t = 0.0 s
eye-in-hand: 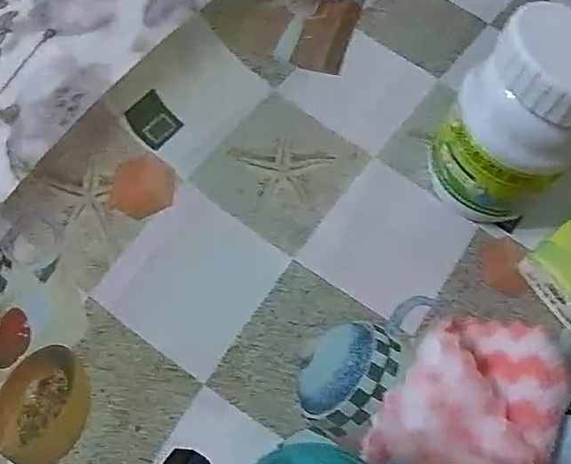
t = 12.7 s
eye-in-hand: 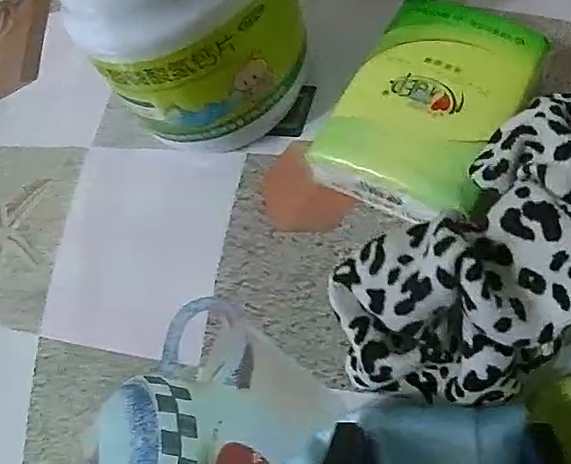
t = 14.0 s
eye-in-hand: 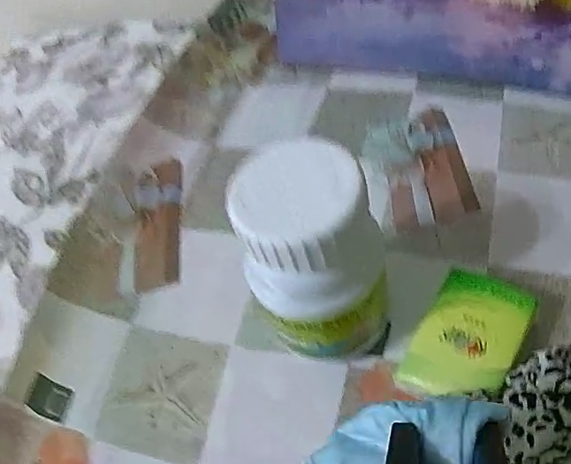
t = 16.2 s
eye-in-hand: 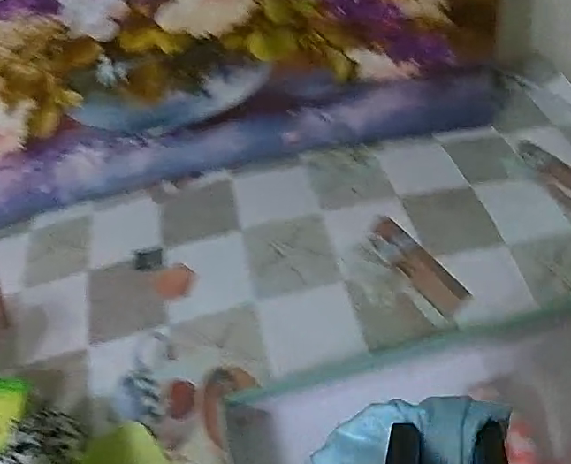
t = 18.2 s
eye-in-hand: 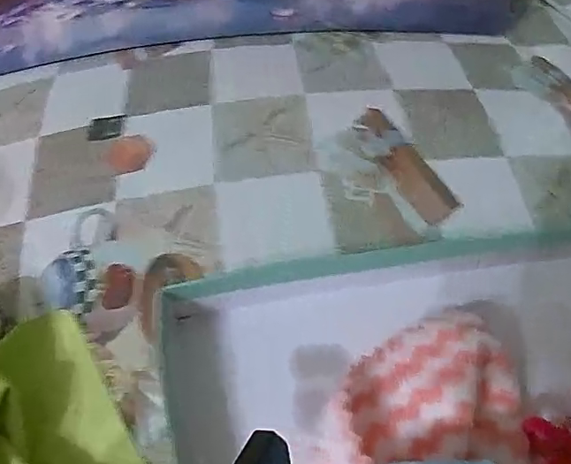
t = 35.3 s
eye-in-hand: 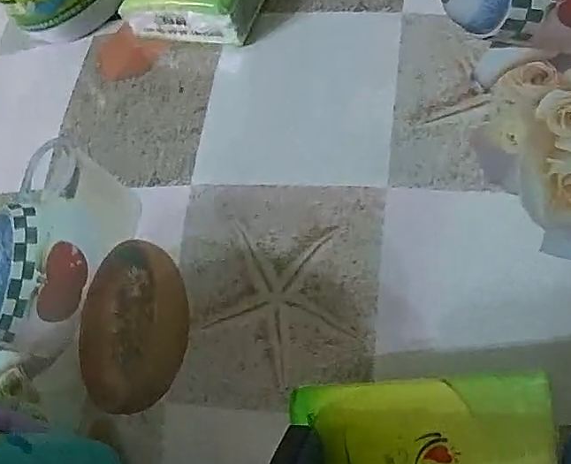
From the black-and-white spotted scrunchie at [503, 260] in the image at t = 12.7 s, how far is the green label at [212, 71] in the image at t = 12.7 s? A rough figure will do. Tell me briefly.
Roughly 8 centimeters in a straight line.

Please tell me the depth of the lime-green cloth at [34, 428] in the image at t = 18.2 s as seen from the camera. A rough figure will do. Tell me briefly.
Looks like 24 centimeters.

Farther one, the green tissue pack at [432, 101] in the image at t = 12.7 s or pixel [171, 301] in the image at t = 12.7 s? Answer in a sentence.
The farther one is pixel [171, 301] in the image at t = 12.7 s.

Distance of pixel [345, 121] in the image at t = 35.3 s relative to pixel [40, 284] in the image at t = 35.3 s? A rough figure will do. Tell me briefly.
Roughly 12 centimeters in a straight line.

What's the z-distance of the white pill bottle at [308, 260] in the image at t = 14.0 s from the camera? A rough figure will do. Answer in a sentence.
I'd estimate 19 centimeters.

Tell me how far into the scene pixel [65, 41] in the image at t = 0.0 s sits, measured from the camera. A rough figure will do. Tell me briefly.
Close to 29 centimeters.

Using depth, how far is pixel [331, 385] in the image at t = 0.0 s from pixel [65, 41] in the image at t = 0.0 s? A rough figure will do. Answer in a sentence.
The distance is about 24 centimeters.

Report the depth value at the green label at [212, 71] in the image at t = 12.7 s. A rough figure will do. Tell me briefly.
Somewhere near 13 centimeters.

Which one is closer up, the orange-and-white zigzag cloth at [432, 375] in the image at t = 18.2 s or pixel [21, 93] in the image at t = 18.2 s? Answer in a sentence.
The orange-and-white zigzag cloth at [432, 375] in the image at t = 18.2 s is the nearer one.

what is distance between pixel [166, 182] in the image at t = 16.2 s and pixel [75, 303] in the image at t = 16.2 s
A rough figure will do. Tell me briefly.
Approximately 13 centimeters.

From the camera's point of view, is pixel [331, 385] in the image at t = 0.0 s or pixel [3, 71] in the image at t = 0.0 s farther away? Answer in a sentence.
Pixel [3, 71] in the image at t = 0.0 s is more distant.

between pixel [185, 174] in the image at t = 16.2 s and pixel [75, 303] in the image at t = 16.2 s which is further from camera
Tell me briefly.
Pixel [185, 174] in the image at t = 16.2 s, by depth.

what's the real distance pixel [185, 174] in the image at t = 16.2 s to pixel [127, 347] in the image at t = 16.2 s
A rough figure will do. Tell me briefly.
About 17 centimeters, straight-line.

